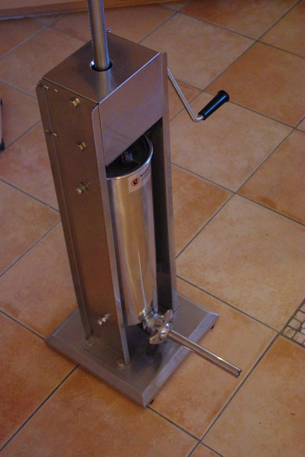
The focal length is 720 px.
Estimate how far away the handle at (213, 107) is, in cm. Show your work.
Edge pixels: (199, 115), (227, 93)
True size ≈ 6.8 cm
Size in the image = sqrt((227 - 199)^2 + (115 - 93)^2) = 36 px
Depth = focal length * true size / size in the image = 720 * 6.8 / 36 = 136.0 cm
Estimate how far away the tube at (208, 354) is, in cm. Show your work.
Edge pixels: (168, 332), (239, 374)
True size ≈ 18.2 cm
Size in the image = sqrt((239 - 168)^2 + (374 - 332)^2) = 82 px
Depth = focal length * true size / size in the image = 720 * 18.2 / 82 = 159.8 cm
